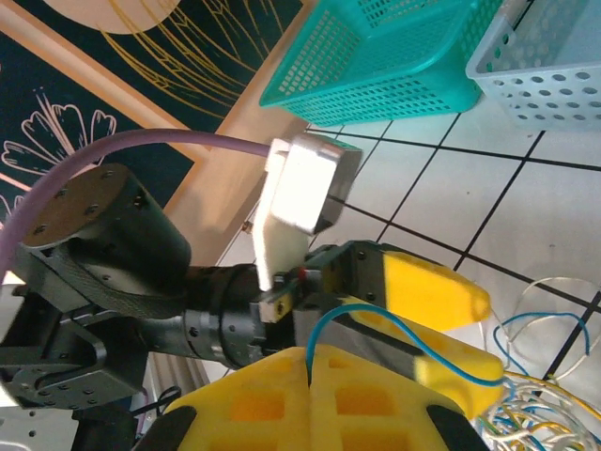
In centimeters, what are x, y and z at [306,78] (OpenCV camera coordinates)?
(1.1, -25.0, 61.4)

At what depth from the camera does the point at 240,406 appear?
7.1 cm

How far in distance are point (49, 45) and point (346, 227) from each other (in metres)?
0.498

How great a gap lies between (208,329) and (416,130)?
0.360 metres

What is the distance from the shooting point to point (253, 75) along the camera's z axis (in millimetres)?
672

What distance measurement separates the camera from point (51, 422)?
0.710ft

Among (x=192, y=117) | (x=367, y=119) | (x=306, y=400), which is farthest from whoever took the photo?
(x=192, y=117)

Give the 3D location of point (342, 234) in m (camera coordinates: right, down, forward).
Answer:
(0.051, 0.006, 0.454)

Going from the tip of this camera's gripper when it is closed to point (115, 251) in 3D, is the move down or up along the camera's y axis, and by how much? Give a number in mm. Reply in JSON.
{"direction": "up", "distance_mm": 25}

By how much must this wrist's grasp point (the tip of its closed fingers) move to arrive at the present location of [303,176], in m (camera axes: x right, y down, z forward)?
(-0.001, -0.057, 0.064)

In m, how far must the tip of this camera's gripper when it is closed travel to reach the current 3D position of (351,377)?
0.022

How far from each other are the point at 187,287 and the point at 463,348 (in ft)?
0.464

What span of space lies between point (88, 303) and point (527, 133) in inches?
14.54

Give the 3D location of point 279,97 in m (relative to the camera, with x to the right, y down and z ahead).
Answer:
(-0.033, -0.211, 0.592)

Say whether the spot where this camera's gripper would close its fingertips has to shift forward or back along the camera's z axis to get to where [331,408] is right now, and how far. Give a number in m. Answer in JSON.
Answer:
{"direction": "back", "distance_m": 0.030}

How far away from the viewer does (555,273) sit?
10.39 inches

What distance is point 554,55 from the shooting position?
34.4cm

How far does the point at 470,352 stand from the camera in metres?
0.132

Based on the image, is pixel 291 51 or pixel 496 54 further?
pixel 291 51

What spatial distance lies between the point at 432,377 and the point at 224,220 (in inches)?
25.12

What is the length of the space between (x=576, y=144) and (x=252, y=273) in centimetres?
28.3

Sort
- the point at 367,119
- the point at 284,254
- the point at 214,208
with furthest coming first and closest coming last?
the point at 214,208, the point at 367,119, the point at 284,254

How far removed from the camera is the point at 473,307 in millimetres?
196

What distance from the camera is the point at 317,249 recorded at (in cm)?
22.4

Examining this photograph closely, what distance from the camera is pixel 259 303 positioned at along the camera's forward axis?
0.521 feet

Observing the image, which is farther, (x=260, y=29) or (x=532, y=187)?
(x=260, y=29)
